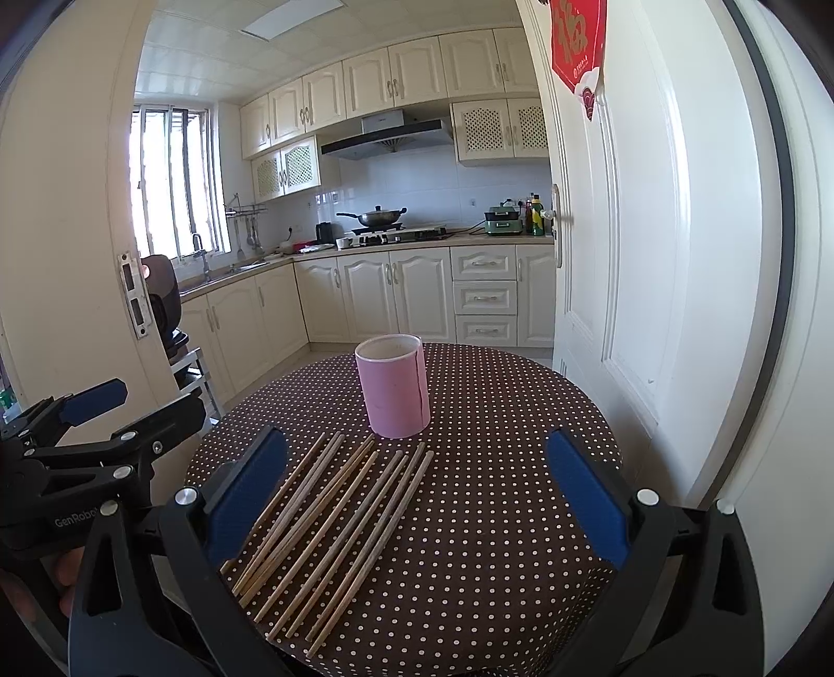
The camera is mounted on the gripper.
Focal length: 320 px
Do you know how wide the holder at x=394, y=385 is? Tell me briefly.
=> Maybe 7.4 centimetres.
What would a ruler say the holder at x=394, y=385 is, lengthwise? Tell me briefly.
=> Somewhere around 12.9 centimetres.
Which is closest to the camera between the chopsticks at x=346, y=531 and the table at x=494, y=469? Tell me briefly.
=> The chopsticks, it seems.
